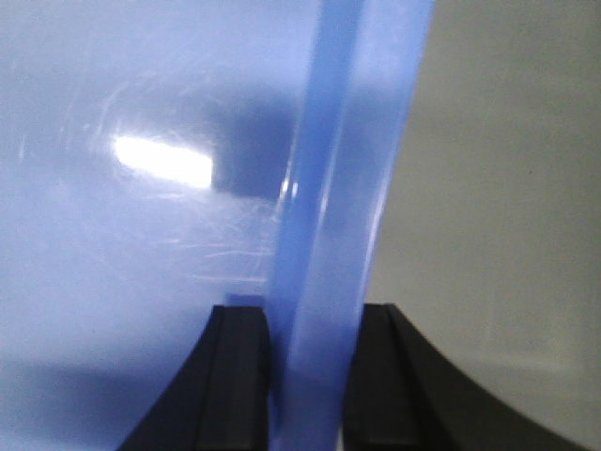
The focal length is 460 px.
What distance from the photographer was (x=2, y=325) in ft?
0.42

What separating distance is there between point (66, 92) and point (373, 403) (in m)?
0.12

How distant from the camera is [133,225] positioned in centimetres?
14.0

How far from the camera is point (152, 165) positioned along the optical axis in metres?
0.14

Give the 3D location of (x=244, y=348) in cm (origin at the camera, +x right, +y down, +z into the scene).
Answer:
(-1.1, 2.7, 9.1)

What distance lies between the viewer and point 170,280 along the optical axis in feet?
0.47

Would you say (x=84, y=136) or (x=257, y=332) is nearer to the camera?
(x=257, y=332)

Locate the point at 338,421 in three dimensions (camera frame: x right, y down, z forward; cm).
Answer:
(0.8, 4.4, 9.6)

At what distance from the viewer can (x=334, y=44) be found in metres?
0.13

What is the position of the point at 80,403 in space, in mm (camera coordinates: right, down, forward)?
(-67, 60, 143)

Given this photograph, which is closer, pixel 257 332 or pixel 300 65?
pixel 257 332

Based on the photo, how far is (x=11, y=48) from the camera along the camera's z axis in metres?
0.13

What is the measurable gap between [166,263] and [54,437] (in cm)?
6.5

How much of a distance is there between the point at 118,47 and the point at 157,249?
0.197ft

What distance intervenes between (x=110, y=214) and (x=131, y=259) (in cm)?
1.5

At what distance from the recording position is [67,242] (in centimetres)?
13.8

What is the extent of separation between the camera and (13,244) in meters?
0.14

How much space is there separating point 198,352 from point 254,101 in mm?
79

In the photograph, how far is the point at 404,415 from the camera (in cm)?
7.6

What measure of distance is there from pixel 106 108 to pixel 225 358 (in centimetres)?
8.7

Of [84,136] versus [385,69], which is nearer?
[385,69]
